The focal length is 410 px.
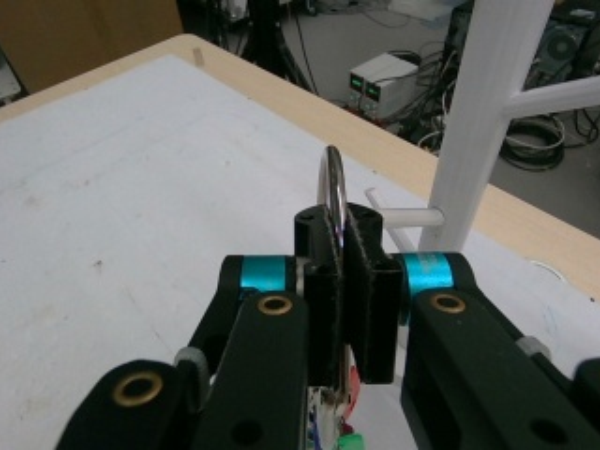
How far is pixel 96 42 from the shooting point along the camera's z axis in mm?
1695

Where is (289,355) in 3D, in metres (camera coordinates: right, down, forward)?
(-0.002, 0.019, 0.060)

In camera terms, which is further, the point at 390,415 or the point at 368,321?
the point at 390,415

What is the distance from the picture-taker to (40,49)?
158.4 cm

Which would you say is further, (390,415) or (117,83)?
(117,83)

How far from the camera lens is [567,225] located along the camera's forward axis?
36.0 centimetres

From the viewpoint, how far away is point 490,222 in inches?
14.51

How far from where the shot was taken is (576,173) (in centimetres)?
144.8

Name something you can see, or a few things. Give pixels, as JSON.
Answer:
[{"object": "metal key ring", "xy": [330, 188]}]

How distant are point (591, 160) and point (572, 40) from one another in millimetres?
427

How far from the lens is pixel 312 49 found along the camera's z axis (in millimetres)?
2025

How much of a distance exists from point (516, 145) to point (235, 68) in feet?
4.231

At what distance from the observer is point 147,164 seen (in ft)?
1.403

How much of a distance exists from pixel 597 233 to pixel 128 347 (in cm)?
142.9

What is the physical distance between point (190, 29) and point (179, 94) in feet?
6.260

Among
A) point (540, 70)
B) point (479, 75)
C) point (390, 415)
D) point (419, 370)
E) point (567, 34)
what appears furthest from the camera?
point (540, 70)

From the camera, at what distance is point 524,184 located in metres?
1.428

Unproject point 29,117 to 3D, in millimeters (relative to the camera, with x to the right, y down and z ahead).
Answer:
(-343, -136, 505)
